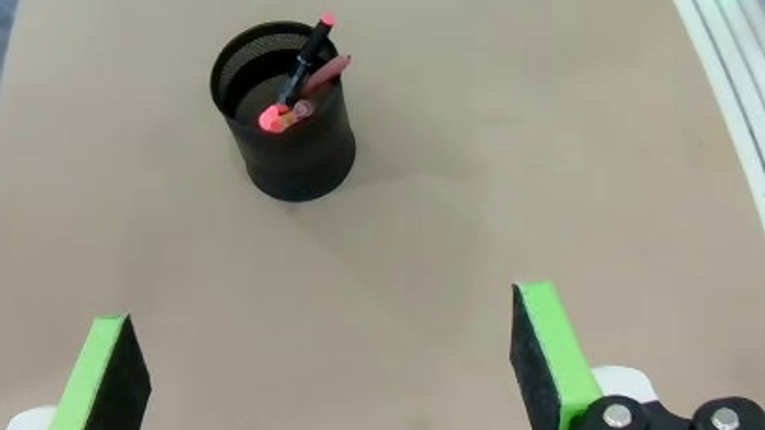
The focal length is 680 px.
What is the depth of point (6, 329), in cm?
45.8
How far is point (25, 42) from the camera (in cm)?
60.3
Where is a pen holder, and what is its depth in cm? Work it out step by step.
Location: (297, 164)
Edge pixels: (247, 30), (325, 193)
Apparent size = √((325 - 247)² + (193 - 30)²) = 181 px
True size ≈ 12.4 cm
Distance = focal length × true size / apparent size = 680 × 12.4 / 181 = 46.6 cm
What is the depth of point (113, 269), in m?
0.47
